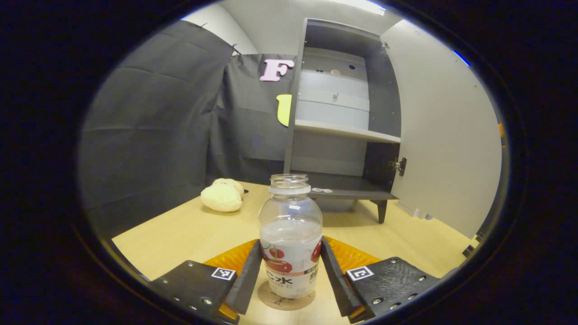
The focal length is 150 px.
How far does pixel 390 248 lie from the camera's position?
64 mm

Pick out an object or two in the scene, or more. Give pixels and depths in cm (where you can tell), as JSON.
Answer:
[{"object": "grey cabinet", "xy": [339, 117], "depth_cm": 14.3}, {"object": "table", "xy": [189, 230], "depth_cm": 6.9}, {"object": "round brown coaster", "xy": [286, 301]}]

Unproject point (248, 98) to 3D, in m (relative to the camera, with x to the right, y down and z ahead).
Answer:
(-0.073, -0.138, 0.231)

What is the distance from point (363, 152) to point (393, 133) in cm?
5.5

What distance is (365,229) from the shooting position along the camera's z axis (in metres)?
0.094

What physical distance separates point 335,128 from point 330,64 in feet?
0.417

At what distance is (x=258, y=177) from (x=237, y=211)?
133mm

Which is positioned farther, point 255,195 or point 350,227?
point 255,195

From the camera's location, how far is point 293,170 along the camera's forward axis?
148 mm

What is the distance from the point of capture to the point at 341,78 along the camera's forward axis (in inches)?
5.35

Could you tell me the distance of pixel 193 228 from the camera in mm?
72

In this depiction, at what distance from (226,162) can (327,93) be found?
7.79 inches

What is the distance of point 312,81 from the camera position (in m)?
0.138

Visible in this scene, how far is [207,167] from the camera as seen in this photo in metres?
0.230

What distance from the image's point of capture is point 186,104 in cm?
17.1

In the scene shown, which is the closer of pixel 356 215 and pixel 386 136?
pixel 386 136

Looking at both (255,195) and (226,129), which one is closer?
(255,195)

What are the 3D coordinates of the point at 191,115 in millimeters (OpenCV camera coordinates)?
(-159, -93, 185)
